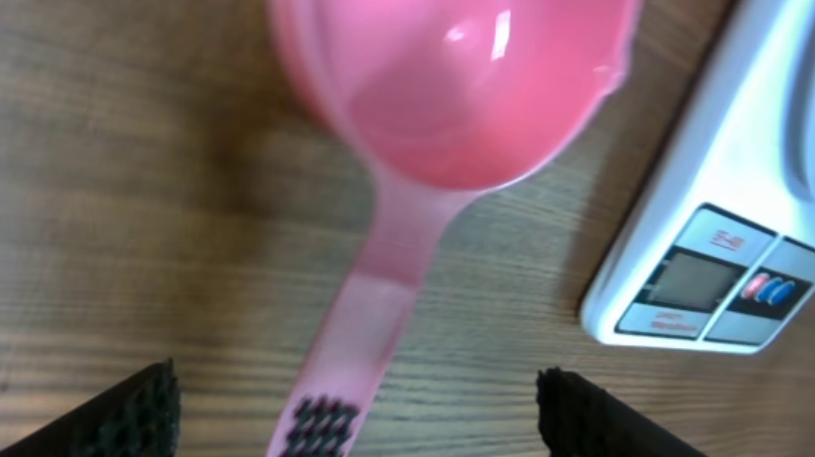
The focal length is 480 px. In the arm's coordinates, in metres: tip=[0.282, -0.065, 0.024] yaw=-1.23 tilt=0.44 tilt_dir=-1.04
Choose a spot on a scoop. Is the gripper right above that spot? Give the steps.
Scoop: at (450, 59)
Going straight down, the gripper lands at: (352, 372)
Error right in the image ≈ 0.038 m
Error up in the image ≈ 0.061 m
Image right, in the arm's axes = (cos(yaw), sin(yaw)) = (cos(-1.23), sin(-1.23)) = (0.334, -0.942)
Image up, in the arm's axes = (-sin(yaw), cos(yaw)) = (0.942, 0.334)
Move = error right × image right + error up × image up = 0.038 × (0.334, -0.942) + 0.061 × (0.942, 0.334) = (0.070, -0.015) m
Goal = tip + move = (0.282, -0.065) + (0.070, -0.015) = (0.352, -0.080) m
Length of the move = √(0.070² + (-0.015)²) = 0.072 m
Lined up (within 0.02 m)? 0.072 ≥ 0.02, so no
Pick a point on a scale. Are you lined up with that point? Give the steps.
Scale: at (723, 252)
Going straight down, the gripper lands at: (352, 372)
Error right in the image ≈ 0.160 m
Error up in the image ≈ -0.008 m (measured in the arm's xy plane; from this camera angle, the point appears above the landing spot)
Image right, in the arm's axes = (cos(yaw), sin(yaw)) = (cos(-1.23), sin(-1.23)) = (0.334, -0.942)
Image up, in the arm's axes = (-sin(yaw), cos(yaw)) = (0.942, 0.334)
Move = error right × image right + error up × image up = 0.160 × (0.334, -0.942) + (-0.008) × (0.942, 0.334) = (0.046, -0.153) m
Goal = tip + move = (0.282, -0.065) + (0.046, -0.153) = (0.328, -0.218) m
Length of the move = √(0.046² + (-0.153)²) = 0.160 m
Lined up (within 0.02 m)? 0.160 ≥ 0.02, so no
